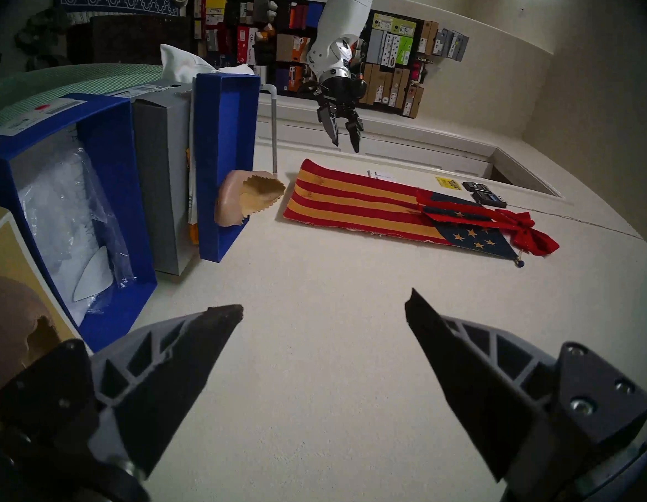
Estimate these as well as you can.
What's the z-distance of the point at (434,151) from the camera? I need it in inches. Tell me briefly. 78.4 inches from the camera.
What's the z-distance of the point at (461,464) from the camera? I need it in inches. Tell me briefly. 13.5 inches from the camera.
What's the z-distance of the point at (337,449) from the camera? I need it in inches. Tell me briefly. 13.7 inches from the camera.
